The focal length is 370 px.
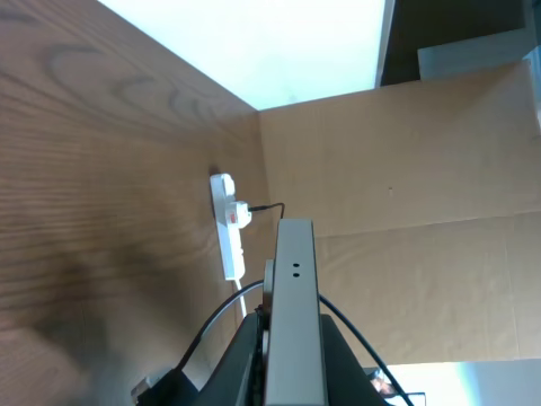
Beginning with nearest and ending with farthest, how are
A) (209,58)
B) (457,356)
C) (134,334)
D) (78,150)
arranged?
(78,150) → (134,334) → (209,58) → (457,356)

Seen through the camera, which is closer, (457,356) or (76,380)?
(76,380)

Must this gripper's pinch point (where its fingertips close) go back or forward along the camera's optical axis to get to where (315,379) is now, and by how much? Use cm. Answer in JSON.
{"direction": "back", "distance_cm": 2.6}

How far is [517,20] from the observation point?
0.906m

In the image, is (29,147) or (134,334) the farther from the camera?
(134,334)

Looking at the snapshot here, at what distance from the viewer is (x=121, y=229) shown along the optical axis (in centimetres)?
44.4

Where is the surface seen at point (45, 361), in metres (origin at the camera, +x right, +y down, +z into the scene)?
(-0.190, 0.134, 0.324)

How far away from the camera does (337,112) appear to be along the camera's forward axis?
3.503 feet

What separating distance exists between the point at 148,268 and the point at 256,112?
73.8cm

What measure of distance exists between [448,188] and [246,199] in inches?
22.14

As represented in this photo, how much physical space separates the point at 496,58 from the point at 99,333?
1133 millimetres

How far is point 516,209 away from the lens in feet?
3.086

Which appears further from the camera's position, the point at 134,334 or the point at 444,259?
the point at 444,259

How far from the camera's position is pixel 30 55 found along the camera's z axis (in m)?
0.354

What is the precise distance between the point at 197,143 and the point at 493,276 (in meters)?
0.861

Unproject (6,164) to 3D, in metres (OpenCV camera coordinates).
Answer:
(-0.215, -0.032, 0.316)

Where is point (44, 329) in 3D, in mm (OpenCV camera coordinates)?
(-193, 109, 328)

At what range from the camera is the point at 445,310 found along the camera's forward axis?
3.294 ft

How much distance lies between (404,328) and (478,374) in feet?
9.761

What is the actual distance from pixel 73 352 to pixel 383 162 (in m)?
0.890

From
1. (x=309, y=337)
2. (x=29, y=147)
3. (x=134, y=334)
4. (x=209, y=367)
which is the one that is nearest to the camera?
(x=309, y=337)

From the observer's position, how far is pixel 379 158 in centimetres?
103.9

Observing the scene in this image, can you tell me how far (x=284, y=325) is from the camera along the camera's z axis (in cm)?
8.3

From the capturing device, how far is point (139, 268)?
46.7cm

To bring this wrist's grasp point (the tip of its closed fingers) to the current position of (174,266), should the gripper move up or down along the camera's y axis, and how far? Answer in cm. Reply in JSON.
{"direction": "down", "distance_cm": 5.9}

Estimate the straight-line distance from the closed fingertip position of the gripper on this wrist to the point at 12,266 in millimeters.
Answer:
302

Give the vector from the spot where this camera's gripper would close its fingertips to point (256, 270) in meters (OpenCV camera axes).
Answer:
(-0.039, 0.131, 0.814)
